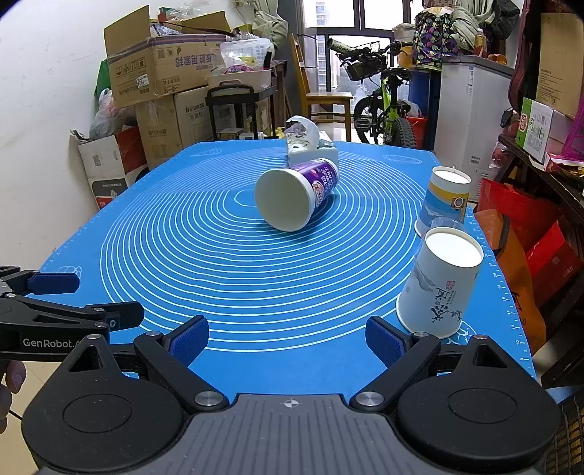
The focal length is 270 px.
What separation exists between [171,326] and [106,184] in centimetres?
118.2

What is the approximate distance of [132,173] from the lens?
99.0 centimetres

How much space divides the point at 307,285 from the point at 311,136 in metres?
0.310

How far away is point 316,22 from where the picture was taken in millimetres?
2029

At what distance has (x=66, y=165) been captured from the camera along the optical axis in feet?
3.008

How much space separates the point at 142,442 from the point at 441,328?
0.726 ft

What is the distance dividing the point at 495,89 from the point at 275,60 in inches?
52.24

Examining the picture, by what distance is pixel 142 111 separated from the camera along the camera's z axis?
2.732 ft

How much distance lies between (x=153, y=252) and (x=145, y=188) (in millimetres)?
255

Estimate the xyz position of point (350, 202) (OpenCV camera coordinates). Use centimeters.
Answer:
(8.5, -7.9, 39.3)

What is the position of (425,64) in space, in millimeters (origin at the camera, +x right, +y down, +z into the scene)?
(924, -1332, 1374)

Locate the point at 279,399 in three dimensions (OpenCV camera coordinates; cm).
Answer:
(-0.3, 3.3, 5.7)

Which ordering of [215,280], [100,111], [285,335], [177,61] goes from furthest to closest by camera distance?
[100,111]
[177,61]
[215,280]
[285,335]

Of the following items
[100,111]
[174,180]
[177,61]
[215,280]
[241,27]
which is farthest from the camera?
[241,27]

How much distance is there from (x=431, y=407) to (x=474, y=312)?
8.99 inches

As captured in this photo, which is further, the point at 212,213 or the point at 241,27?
the point at 241,27

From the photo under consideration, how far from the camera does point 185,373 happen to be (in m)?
0.066

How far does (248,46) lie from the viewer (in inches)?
30.64

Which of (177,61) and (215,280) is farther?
(177,61)

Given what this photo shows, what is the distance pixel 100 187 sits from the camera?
1.064m

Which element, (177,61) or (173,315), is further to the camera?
(177,61)

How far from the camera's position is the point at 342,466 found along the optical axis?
0.121ft

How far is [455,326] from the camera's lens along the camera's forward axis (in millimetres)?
199
